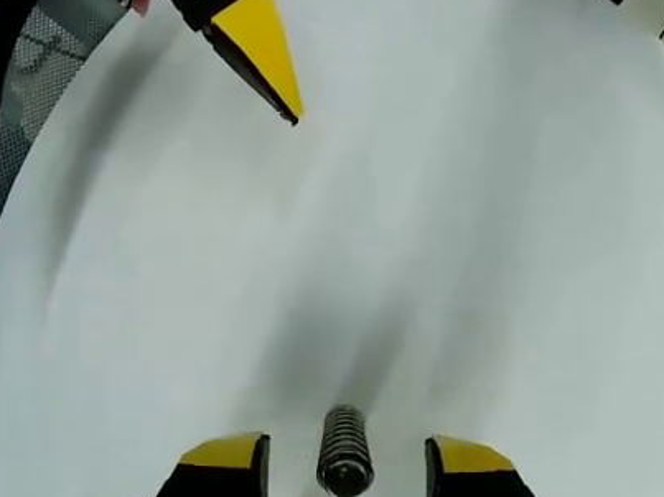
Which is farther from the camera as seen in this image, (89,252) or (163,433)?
(89,252)

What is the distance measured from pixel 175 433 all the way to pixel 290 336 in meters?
0.072

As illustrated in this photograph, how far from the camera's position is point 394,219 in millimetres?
151

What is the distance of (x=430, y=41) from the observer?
0.580 feet

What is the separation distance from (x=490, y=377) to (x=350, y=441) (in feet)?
0.245

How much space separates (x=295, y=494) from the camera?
124 mm

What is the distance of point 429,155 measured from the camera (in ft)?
0.520

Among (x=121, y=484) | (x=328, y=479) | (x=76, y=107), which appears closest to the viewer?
(x=328, y=479)

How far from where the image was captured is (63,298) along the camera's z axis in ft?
0.479

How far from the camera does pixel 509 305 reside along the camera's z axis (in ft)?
0.465

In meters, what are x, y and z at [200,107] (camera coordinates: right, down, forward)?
(-0.070, -0.077, 0.168)

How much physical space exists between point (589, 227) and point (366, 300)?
0.128m

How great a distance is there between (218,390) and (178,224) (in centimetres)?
7.8

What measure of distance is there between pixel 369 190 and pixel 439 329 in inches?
2.69

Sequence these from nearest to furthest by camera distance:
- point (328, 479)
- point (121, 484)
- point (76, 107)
point (328, 479), point (121, 484), point (76, 107)

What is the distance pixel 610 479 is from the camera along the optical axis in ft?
0.383

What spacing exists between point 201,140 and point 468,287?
14.6 centimetres

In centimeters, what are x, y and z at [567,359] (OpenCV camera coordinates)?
(11.5, 5.1, 13.5)

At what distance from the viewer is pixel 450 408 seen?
13.2cm

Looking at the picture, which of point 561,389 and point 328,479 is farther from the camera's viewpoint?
point 561,389

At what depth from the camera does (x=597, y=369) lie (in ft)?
0.437

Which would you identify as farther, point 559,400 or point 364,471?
point 559,400

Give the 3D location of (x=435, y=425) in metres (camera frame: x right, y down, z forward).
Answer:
(0.045, 0.075, 0.131)
